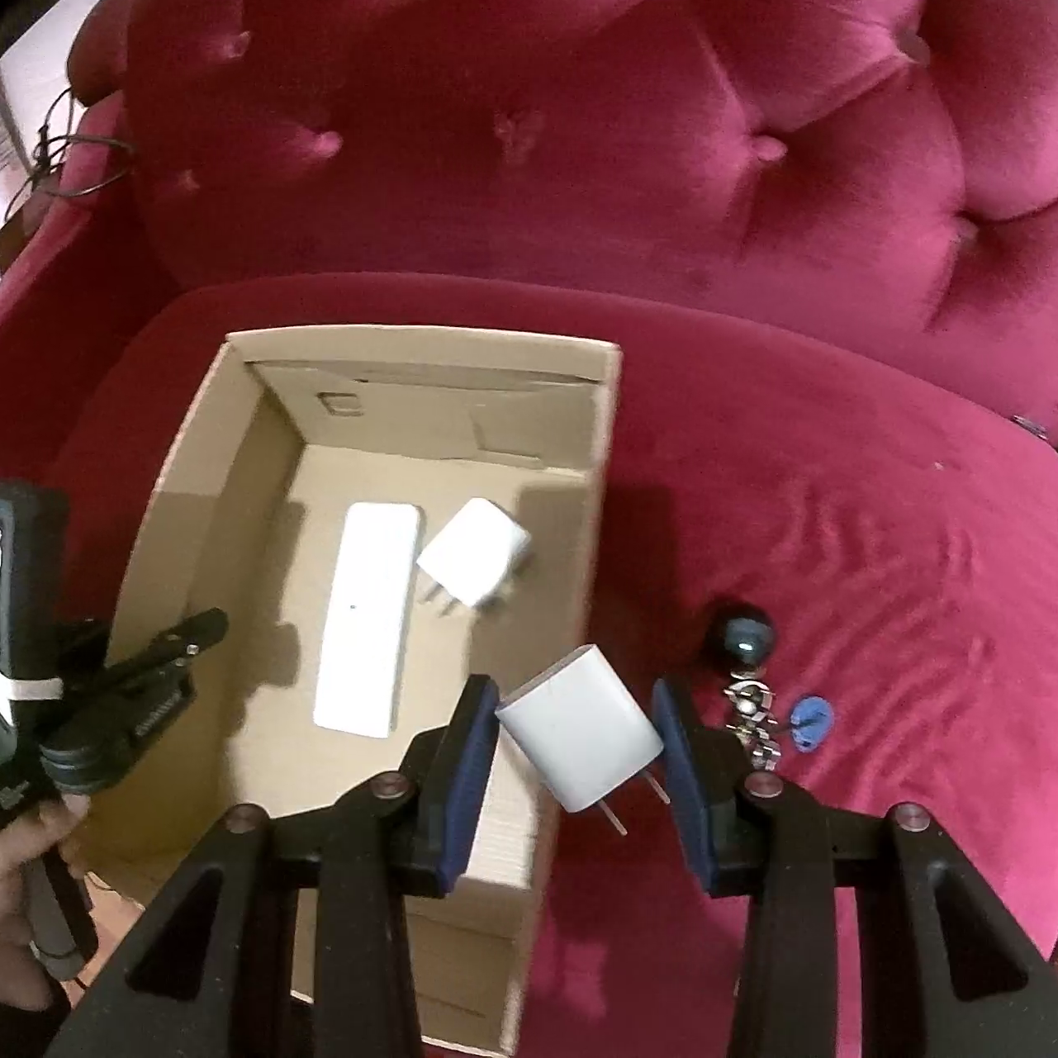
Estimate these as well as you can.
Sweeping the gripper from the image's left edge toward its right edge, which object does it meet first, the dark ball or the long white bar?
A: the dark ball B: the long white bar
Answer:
B
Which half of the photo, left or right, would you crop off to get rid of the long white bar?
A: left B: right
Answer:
A
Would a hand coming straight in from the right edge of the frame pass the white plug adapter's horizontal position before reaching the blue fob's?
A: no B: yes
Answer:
A
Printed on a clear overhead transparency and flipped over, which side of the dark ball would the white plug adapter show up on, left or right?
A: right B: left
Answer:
A
